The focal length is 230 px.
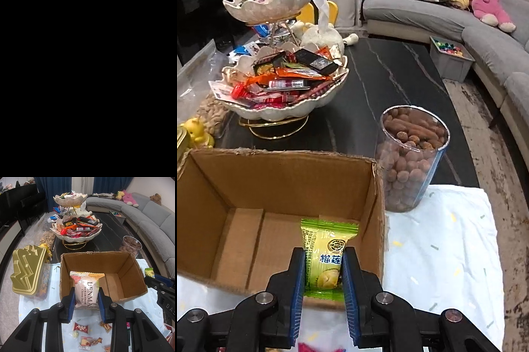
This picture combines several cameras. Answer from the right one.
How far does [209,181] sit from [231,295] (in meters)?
0.174

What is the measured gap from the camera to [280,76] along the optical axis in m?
0.374

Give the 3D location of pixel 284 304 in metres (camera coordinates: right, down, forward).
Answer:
(-0.023, 0.045, 0.068)

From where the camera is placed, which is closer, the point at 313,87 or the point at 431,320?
the point at 431,320

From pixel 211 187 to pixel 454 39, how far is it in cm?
183.4

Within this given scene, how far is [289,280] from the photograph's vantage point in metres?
0.081

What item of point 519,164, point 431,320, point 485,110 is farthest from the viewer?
point 485,110

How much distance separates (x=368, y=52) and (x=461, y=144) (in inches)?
18.82

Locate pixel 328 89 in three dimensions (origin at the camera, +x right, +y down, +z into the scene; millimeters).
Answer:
(-42, -158, 401)

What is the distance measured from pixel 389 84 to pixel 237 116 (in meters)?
0.416

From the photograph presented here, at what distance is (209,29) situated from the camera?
1.335m

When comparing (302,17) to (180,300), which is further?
(302,17)

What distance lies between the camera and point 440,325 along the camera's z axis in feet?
0.203

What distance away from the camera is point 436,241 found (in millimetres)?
346

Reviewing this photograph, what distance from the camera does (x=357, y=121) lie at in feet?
1.660

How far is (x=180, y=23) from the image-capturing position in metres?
1.002

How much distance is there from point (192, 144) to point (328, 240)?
38.0cm

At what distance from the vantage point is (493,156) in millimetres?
1042

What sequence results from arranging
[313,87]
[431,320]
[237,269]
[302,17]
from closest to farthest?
[431,320] → [237,269] → [313,87] → [302,17]

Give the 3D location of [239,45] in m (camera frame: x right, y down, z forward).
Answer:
(-0.940, -1.167, 1.594)

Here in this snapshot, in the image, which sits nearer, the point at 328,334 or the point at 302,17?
the point at 328,334

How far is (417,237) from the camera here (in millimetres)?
349

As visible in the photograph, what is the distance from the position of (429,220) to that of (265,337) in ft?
1.142
